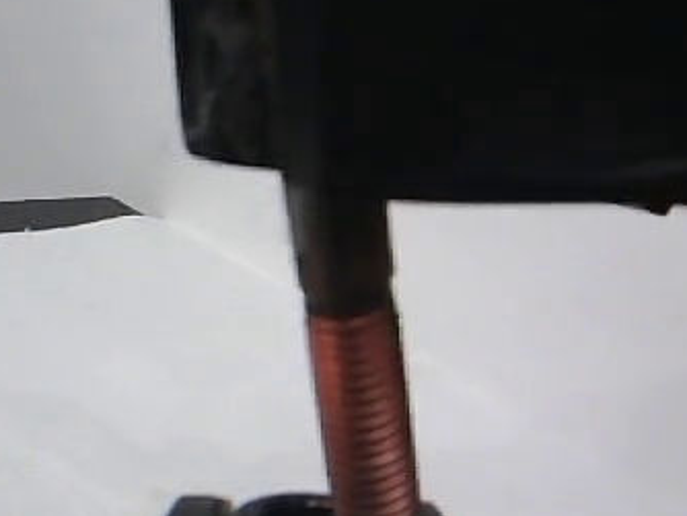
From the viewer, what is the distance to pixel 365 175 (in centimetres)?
8.4

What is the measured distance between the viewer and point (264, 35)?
0.09m

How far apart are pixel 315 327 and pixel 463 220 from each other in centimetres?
64.4

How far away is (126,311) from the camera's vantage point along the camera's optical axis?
667mm

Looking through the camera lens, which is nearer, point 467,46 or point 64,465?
point 467,46

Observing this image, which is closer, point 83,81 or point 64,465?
point 64,465

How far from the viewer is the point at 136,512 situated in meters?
0.45

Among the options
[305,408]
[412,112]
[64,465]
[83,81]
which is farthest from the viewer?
[83,81]

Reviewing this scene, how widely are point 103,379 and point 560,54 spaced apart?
0.51 m

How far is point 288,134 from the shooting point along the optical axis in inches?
3.43

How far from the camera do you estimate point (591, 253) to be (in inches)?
27.36

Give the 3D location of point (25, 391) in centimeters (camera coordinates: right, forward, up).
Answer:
(-16.7, 52.2, -7.0)

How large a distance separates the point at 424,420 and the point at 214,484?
0.20m

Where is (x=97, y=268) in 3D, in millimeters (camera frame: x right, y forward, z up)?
(-178, 725, -7)

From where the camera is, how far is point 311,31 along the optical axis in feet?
0.27

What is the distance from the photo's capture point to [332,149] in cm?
8.3

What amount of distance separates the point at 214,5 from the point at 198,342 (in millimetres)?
579

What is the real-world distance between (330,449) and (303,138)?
0.112ft

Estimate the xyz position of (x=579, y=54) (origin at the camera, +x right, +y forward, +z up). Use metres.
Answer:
(0.020, 0.088, 0.017)

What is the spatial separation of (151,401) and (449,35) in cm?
50.0

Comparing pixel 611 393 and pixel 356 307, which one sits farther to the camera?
pixel 611 393

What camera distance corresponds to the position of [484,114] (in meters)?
0.09

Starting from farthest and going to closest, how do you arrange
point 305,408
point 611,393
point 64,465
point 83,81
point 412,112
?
point 83,81
point 611,393
point 305,408
point 64,465
point 412,112
